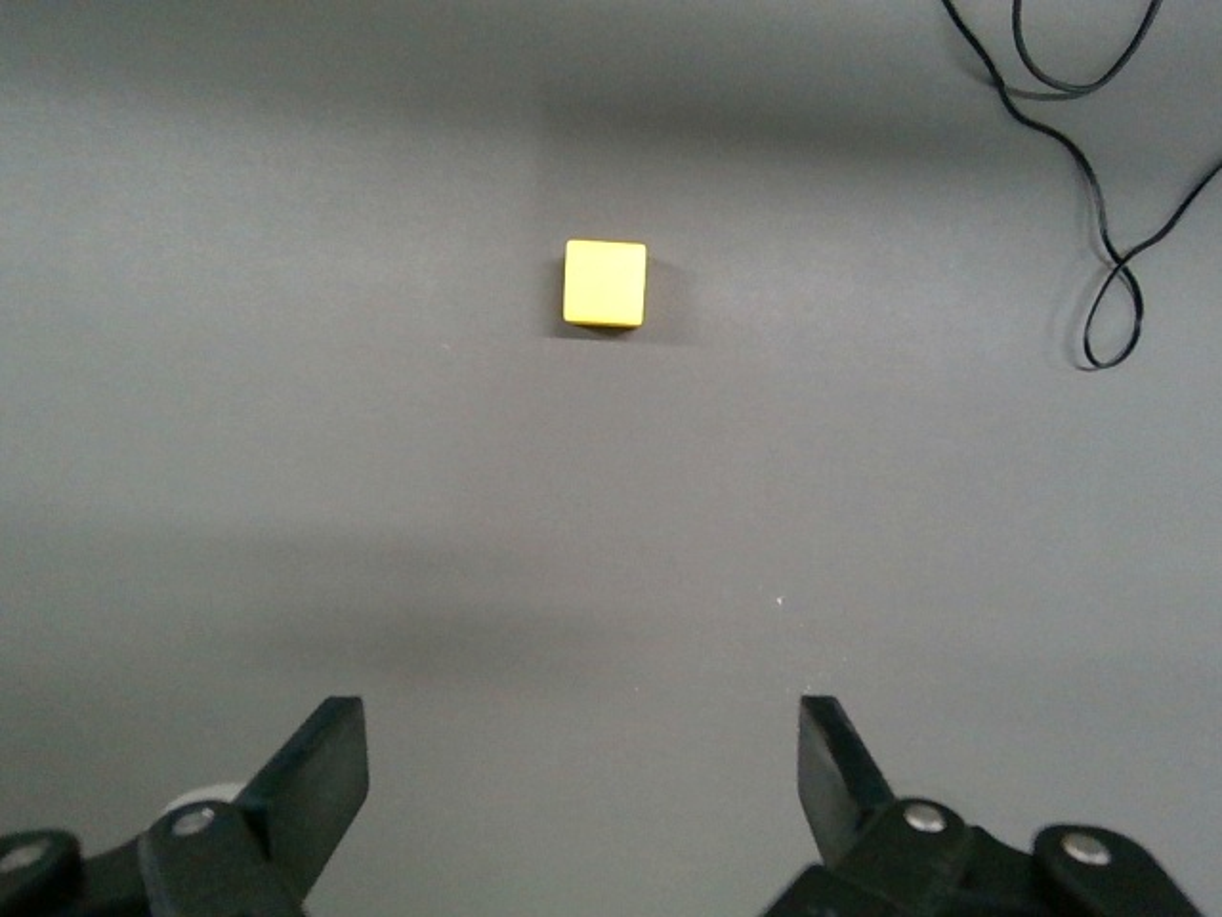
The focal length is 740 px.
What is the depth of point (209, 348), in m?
0.519
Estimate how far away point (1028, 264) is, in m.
0.505
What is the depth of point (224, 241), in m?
0.509
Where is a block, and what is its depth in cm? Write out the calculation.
Position in the image: (604, 272)
Endpoints: (602, 325), (607, 241)
Span in pixels = sqrt((607 - 602)^2 + (325 - 241)^2) = 84 px
Actual span ≈ 5.2 cm
Depth = focal length * actual span / span in pixels = 740 * 5.2 / 84 = 45.8 cm
